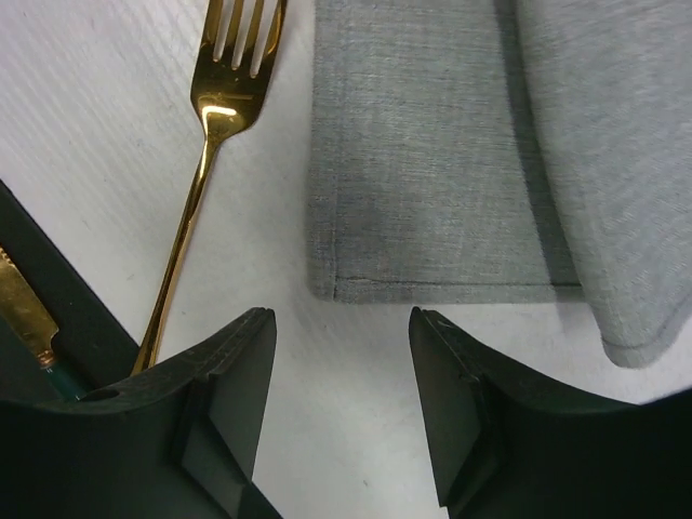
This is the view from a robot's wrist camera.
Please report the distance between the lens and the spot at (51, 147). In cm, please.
roughly 15.0 centimetres
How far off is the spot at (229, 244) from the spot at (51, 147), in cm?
roughly 7.1 centimetres
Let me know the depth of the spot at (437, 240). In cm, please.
roughly 17.0 centimetres
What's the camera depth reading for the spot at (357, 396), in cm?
roughly 20.7 centimetres
